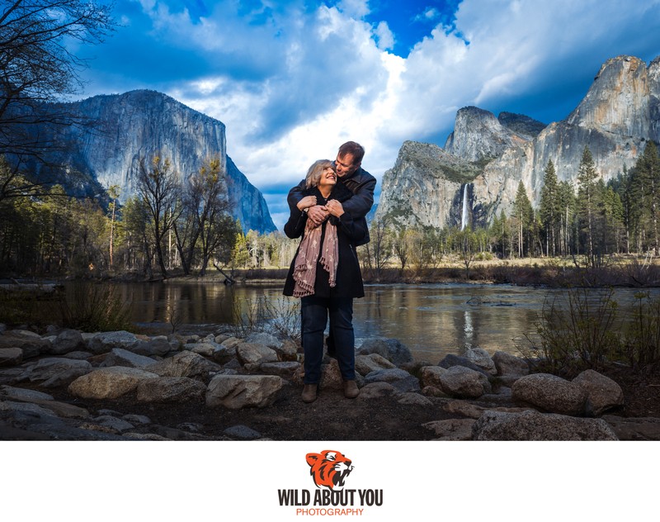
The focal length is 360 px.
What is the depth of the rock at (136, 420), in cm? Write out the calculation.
Endpoints: (122, 418), (150, 420)
Actual size: about 14.0 cm
Size in pixels = sqrt((150 - 122)^2 + (420 - 418)^2) = 28 px
Distance from the camera = focal length * actual size / size in pixels = 360 * 14.0 / 28 = 180.0 cm
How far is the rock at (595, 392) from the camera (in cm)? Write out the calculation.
Endpoints: (584, 370), (602, 413)
Actual size: about 27.6 cm
Size in pixels = sqrt((602 - 584)^2 + (413 - 370)^2) = 47 px
Distance from the camera = focal length * actual size / size in pixels = 360 * 27.6 / 47 = 211.4 cm
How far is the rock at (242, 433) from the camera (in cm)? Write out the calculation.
Endpoints: (223, 432), (260, 433)
Actual size: about 17.1 cm
Size in pixels = sqrt((260 - 223)^2 + (433 - 432)^2) = 37 px
Distance from the camera = focal length * actual size / size in pixels = 360 * 17.1 / 37 = 166.4 cm
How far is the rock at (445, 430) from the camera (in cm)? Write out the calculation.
Endpoints: (422, 425), (474, 425)
Actual size: about 23.8 cm
Size in pixels = 474 - 422 = 52 px
Distance from the camera = focal length * actual size / size in pixels = 360 * 23.8 / 52 = 164.8 cm
